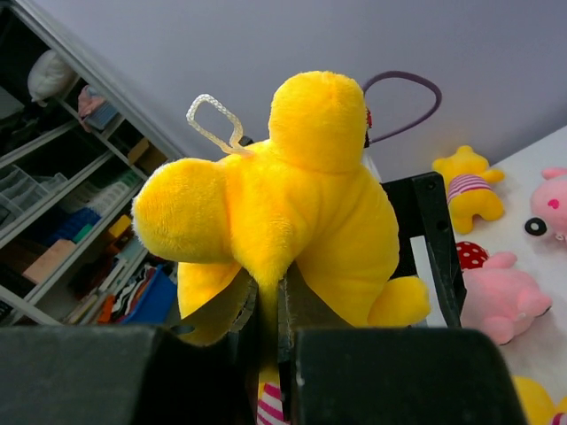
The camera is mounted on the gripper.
The distance separating the surface at <29, 42> and the surface at <117, 31> is roughly 2.04 metres.
Looking at the surface at <117, 31> and the surface at <74, 274>, the camera sits closer to the surface at <117, 31>.
Of the pair the surface at <73, 145> and the surface at <29, 42>, the one farther out is the surface at <73, 145>.
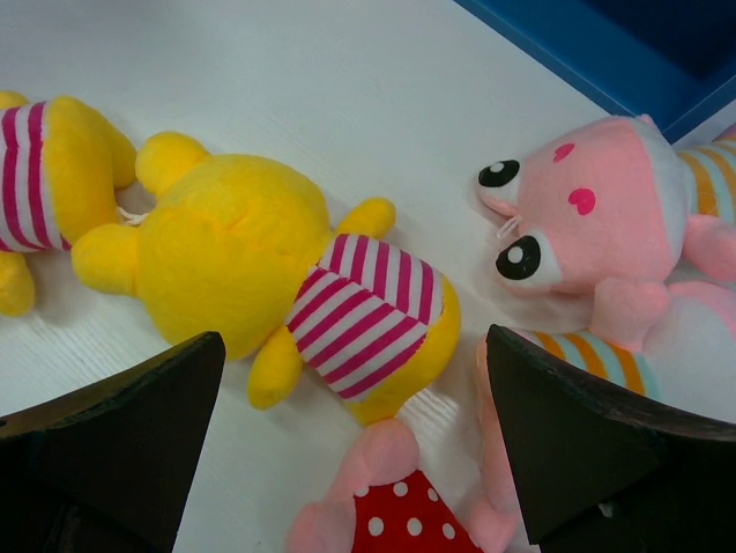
The distance separating the surface at <120, 526> and the surface at <438, 318> is roughly 0.16 metres.
Looking at the surface at <120, 526> and the surface at <274, 376>, the camera sits closer to the surface at <120, 526>.
Of the pair the surface at <636, 410> and the surface at <535, 336>, the one farther out is the surface at <535, 336>.
